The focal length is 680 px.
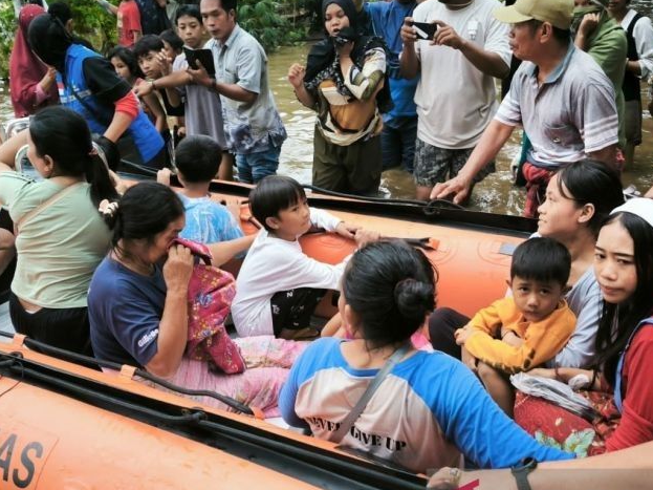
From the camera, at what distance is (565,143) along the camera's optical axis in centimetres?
278

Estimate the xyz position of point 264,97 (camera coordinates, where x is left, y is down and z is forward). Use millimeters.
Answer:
(374, -891, 4068)

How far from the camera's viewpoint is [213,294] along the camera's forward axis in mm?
2167

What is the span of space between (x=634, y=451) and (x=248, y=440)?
911mm

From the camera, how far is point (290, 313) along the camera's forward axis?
8.77 feet

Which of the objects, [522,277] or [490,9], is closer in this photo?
[522,277]

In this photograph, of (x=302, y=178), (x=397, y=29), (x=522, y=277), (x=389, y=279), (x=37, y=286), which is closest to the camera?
(x=389, y=279)

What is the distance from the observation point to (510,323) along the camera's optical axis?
84.4 inches

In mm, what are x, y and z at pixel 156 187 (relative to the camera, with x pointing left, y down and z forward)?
(512, -174, 2019)

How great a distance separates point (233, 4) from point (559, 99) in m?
2.06

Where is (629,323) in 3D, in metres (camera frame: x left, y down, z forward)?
(-0.71, 0.18, 1.61)

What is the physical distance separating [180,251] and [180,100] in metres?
2.98

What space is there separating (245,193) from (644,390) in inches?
95.1

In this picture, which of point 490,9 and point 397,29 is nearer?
point 490,9

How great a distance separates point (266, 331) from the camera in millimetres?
2660

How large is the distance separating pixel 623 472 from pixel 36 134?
6.88 ft

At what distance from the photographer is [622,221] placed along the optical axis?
5.13 ft

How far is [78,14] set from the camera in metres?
11.2

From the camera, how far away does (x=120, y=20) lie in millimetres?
8093

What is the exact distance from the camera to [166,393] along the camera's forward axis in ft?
6.57

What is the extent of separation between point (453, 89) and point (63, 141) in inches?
81.8

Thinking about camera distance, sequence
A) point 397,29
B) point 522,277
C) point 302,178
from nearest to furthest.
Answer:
point 522,277
point 397,29
point 302,178

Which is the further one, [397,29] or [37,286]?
[397,29]
